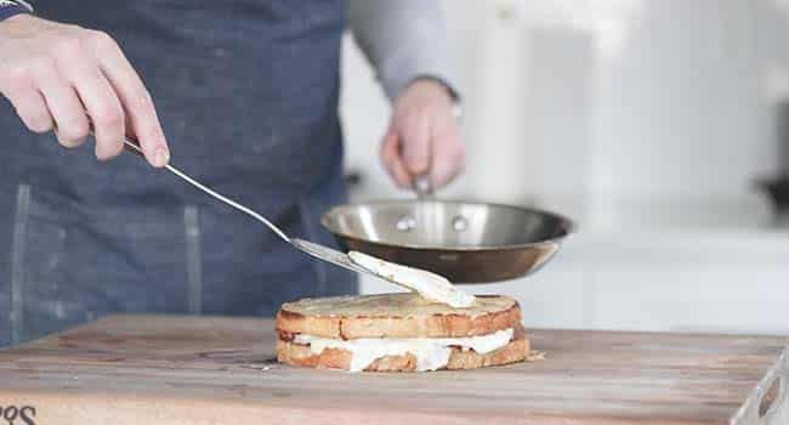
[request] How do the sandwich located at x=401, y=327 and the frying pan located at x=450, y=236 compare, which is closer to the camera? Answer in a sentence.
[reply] That would be the sandwich.
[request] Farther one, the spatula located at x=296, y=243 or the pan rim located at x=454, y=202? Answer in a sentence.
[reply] I'd go with the pan rim.
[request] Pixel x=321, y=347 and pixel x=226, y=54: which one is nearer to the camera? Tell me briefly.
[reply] Looks like pixel x=321, y=347.
